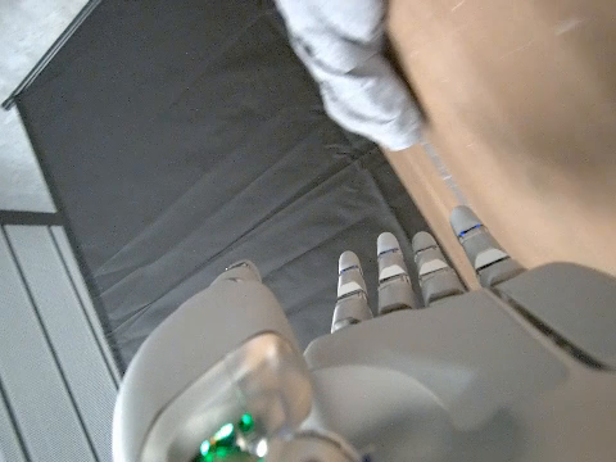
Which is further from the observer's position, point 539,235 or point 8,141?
point 8,141

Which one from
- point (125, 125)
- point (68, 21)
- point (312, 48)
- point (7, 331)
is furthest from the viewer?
point (7, 331)

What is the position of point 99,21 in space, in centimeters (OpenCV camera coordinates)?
(-56.9, -52.4, 80.4)

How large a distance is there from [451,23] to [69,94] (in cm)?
101.0

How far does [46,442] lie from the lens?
1008 millimetres

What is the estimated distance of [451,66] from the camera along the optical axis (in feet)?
0.671

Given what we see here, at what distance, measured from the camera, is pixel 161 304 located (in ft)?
2.259

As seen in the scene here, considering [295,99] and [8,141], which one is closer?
[295,99]

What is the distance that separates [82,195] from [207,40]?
50.1 centimetres

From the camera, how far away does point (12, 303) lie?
1.124 metres

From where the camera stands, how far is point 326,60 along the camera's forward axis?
26.3 cm

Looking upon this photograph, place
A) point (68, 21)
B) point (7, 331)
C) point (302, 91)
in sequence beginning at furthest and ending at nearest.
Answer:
point (7, 331), point (68, 21), point (302, 91)

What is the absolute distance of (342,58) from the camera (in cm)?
25.6

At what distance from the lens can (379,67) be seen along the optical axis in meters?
0.261

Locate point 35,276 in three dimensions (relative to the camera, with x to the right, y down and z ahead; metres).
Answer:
(-1.189, 0.185, 1.238)

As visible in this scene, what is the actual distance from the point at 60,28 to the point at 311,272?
41.86 inches

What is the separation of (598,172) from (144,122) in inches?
33.53

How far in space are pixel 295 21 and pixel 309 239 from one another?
0.400 metres

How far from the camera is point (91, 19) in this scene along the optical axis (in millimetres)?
811

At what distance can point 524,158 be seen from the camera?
0.596 ft

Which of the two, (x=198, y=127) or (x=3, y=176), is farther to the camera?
(x=3, y=176)

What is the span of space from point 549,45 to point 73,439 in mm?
1601

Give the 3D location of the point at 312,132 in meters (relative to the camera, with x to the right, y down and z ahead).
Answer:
(0.010, -0.194, 0.627)
